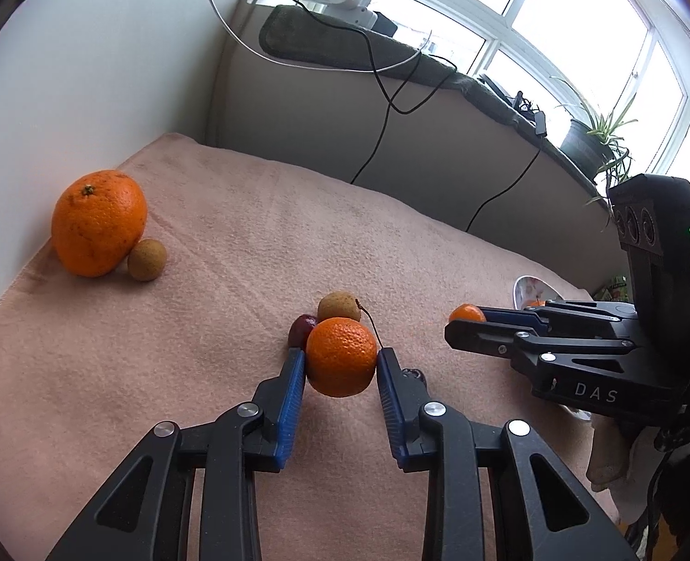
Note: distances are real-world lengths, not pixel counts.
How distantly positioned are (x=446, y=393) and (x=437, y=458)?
0.407ft

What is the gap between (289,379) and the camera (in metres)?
0.096

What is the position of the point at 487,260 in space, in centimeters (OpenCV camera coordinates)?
(18.1, -2.6, 32.9)

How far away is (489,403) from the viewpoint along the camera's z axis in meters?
0.179

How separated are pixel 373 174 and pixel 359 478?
422 millimetres

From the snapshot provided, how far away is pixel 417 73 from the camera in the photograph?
323 millimetres

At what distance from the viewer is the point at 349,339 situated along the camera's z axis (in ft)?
0.380

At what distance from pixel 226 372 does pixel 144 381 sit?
45mm

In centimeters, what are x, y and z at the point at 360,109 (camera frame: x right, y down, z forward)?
(2.4, -25.3, 36.4)

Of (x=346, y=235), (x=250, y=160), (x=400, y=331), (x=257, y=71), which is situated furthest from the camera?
(x=257, y=71)

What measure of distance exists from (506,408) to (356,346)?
0.158 metres

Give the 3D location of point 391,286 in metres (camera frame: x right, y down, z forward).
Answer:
(0.036, 0.005, 0.222)

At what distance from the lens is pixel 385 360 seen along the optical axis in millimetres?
108

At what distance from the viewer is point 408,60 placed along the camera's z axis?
0.302 meters

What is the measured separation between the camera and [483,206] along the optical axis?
1.558 feet

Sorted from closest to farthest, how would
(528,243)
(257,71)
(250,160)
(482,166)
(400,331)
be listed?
1. (400,331)
2. (250,160)
3. (257,71)
4. (482,166)
5. (528,243)

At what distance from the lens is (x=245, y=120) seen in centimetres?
37.6

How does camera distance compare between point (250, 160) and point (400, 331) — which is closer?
point (400, 331)

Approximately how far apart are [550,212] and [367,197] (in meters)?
0.463

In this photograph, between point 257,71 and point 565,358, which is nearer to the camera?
point 565,358

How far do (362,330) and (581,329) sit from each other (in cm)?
14.4

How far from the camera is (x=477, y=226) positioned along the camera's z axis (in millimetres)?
507
